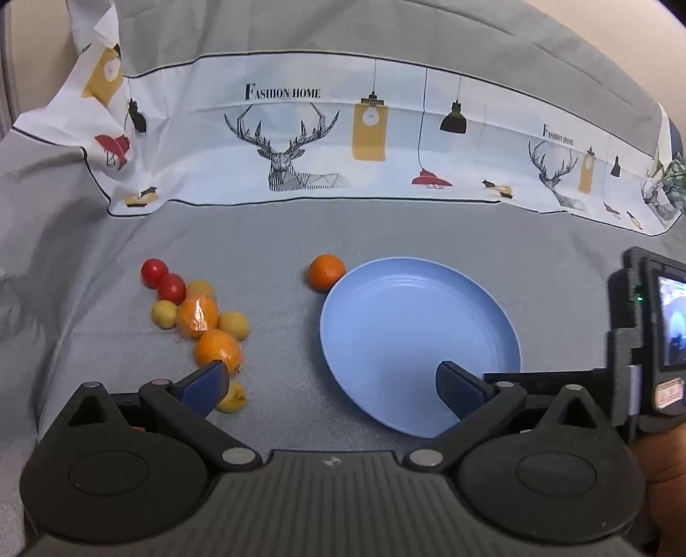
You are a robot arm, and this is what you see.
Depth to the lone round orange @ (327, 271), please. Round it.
33 centimetres

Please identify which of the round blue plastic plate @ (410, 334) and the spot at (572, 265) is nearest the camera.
The round blue plastic plate @ (410, 334)

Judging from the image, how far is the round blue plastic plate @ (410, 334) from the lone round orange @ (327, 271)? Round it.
11 centimetres

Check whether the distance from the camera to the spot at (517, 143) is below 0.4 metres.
No

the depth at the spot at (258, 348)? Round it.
29 centimetres

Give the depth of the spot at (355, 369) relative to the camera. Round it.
27 centimetres

